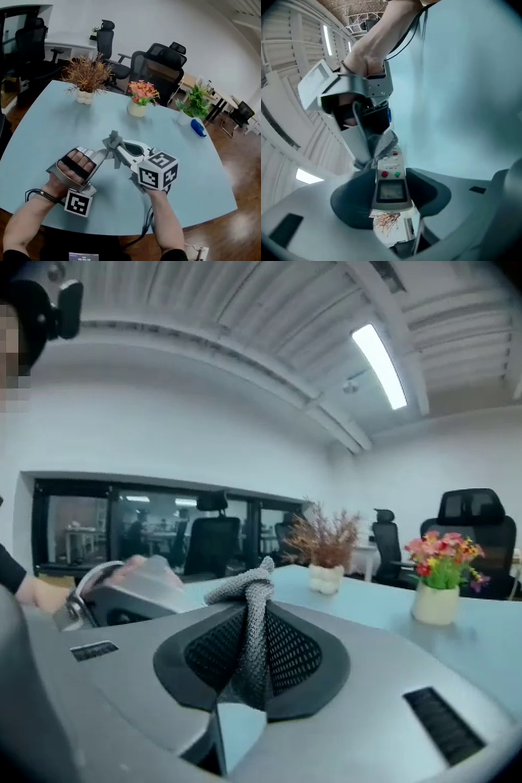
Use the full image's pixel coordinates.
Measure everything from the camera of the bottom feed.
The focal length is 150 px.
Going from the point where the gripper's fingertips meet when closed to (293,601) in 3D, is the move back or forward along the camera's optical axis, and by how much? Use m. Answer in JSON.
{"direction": "forward", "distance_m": 0.296}

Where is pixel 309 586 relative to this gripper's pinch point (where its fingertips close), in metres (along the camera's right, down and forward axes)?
(0.180, 0.173, 0.399)

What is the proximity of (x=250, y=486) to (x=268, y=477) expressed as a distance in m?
0.33

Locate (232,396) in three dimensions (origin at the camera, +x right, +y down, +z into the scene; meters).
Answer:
(-0.383, -1.685, 1.727)

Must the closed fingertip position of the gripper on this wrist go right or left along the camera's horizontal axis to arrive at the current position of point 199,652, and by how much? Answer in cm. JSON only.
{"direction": "left", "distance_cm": 2.2}

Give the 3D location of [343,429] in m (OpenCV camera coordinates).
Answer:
(1.400, -1.569, 2.229)

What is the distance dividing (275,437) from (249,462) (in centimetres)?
67.8

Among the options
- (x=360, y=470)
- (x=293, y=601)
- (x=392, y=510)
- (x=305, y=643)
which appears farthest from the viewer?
(x=360, y=470)

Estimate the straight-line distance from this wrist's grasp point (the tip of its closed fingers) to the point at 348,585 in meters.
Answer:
0.53

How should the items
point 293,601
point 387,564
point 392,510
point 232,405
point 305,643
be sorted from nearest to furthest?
point 305,643
point 293,601
point 387,564
point 232,405
point 392,510

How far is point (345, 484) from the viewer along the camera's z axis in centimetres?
293.2

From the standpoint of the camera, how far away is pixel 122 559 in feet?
4.30

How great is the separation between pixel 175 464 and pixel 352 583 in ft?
5.70

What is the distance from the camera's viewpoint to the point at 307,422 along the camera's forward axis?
2.60 m

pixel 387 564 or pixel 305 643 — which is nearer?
pixel 305 643

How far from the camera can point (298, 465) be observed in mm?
2469

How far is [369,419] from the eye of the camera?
2140 mm

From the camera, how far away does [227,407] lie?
1.71 meters

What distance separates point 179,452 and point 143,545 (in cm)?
108.6

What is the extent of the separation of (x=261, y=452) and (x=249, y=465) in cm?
30.2

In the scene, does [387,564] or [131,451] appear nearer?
[131,451]

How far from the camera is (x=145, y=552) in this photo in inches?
57.76

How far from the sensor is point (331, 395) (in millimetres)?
1518

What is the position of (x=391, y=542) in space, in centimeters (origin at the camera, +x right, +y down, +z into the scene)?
(155.6, 23.3, 151.2)

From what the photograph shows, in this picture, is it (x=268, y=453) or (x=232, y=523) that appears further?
(x=268, y=453)

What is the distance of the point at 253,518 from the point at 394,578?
6.651 feet

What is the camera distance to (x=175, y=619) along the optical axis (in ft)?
0.23
